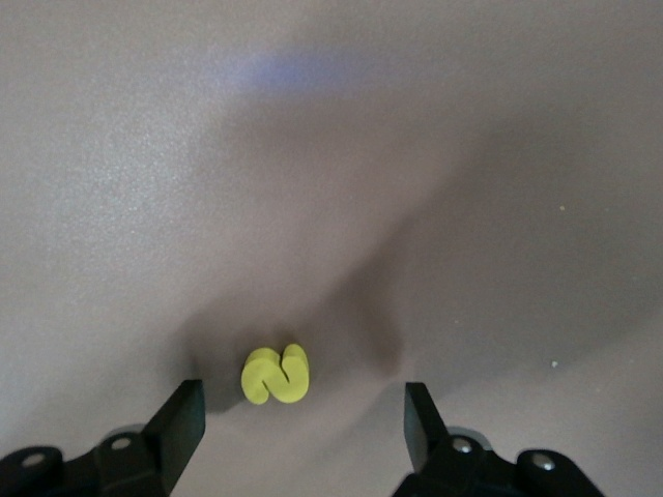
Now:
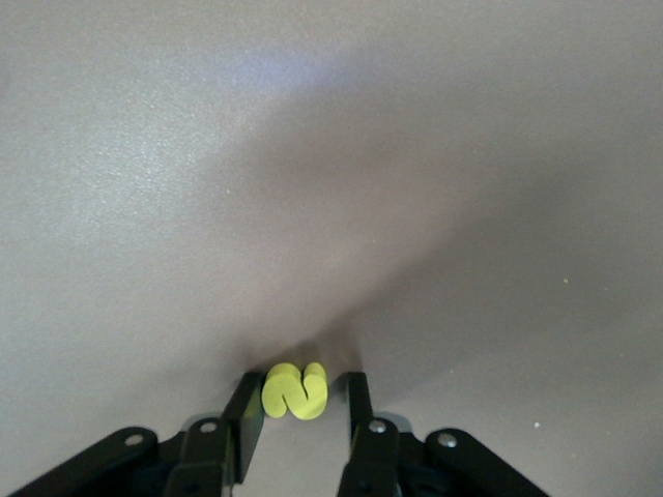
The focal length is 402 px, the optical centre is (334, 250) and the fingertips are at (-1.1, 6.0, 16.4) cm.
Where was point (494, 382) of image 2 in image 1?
[503, 326]
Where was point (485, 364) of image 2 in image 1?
[490, 310]
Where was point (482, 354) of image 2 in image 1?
[486, 300]
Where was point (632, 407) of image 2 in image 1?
[653, 331]
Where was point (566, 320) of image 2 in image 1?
[569, 250]
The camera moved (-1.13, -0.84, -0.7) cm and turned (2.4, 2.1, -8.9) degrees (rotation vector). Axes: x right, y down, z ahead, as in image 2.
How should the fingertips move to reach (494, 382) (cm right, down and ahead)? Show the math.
In image 1: (503, 326)
Lens distortion: small
With the camera's turn undone = (503, 326) rotated by (-2.4, -2.1, 8.9) degrees = (473, 366)
Parallax in x = 473 - 494 = -21 px
Pixels from centre = 473 - 334 = 139 px
Depth = (focal length * move right - pixels from centre * move ahead) / parallax = (402 * (-1.13) - 139 * (-0.7)) / (-21) = (-454.26 - (-97.3)) / (-21) = -356.96 / (-21) = 17.0 cm
Right of the camera = (x - centre x) * depth / focal length = (494 - 334) * 17.0 / 402 = 6.8 cm
Down from the camera = (y - centre y) * depth / focal length = (382 - 250) * 17.0 / 402 = 5.6 cm
From the fingertips = (right, down, depth) - fingertips = (6.8, 5.6, 17.0) - (-1.1, 6.0, 16.4) = (7.9, -0.4, 0.6) cm
Between the fingers? no
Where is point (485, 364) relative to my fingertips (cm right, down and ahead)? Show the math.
In image 1: (490, 310)
Lens distortion: small
With the camera's turn undone = (490, 310) rotated by (-2.4, -2.1, 8.9) degrees = (462, 349)
Parallax in x = 462 - 485 = -23 px
Pixels from centre = 462 - 334 = 128 px
Depth = (focal length * move right - pixels from centre * move ahead) / parallax = (402 * (-1.13) - 128 * (-0.7)) / (-23) = (-454.26 - (-89.6)) / (-23) = -364.66 / (-23) = 15.9 cm
Right of the camera = (x - centre x) * depth / focal length = (485 - 334) * 15.9 / 402 = 6.0 cm
Down from the camera = (y - centre y) * depth / focal length = (364 - 250) * 15.9 / 402 = 4.5 cm
From the fingertips = (right, down, depth) - fingertips = (6.0, 4.5, 15.9) - (-1.1, 6.0, 16.4) = (7.1, -1.5, -0.5) cm
Between the fingers? no
